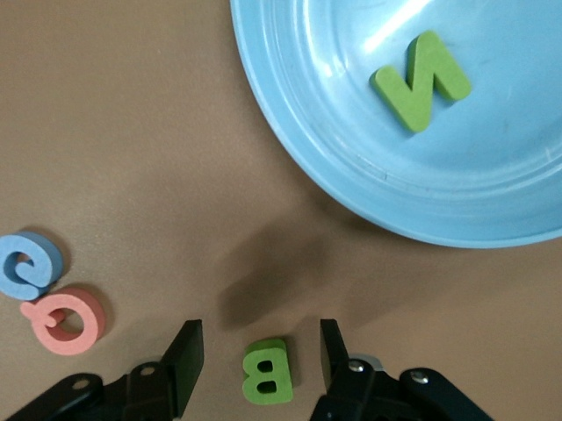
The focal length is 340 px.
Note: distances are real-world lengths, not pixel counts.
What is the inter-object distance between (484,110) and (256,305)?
0.452 feet

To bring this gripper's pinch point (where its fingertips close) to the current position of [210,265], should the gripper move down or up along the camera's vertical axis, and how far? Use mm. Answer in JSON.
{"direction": "up", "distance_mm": 34}

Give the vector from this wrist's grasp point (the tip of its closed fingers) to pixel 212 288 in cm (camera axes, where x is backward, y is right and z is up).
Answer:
(-0.4, -2.4, 2.2)

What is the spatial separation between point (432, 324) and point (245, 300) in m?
0.095

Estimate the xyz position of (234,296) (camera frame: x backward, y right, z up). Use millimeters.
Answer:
(-169, -24, -42)

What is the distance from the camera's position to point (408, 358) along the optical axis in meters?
0.174

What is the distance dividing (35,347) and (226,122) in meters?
0.153

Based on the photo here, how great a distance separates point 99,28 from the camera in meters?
0.146

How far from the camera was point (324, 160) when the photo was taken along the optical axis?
5.35 inches

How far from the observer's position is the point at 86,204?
0.527 feet

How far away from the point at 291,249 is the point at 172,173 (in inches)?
2.61

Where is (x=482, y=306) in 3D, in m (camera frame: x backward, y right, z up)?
(-0.169, 0.100, -0.047)

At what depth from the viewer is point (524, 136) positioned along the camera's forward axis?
0.489 feet

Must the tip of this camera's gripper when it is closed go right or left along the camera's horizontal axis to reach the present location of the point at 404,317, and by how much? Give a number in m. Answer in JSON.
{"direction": "right", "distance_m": 0.072}

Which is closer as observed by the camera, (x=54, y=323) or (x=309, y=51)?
(x=309, y=51)

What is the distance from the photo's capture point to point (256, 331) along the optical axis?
172mm

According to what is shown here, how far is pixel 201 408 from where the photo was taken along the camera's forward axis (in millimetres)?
181

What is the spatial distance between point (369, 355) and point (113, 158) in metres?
0.157

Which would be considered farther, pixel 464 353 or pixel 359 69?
pixel 464 353

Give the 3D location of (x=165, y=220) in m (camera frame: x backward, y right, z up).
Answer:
(-0.162, -0.056, -0.004)

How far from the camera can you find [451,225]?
141 millimetres

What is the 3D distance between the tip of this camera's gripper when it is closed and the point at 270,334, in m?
0.010

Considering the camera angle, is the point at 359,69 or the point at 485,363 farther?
the point at 485,363

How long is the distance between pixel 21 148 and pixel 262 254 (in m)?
0.123

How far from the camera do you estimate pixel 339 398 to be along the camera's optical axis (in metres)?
0.091
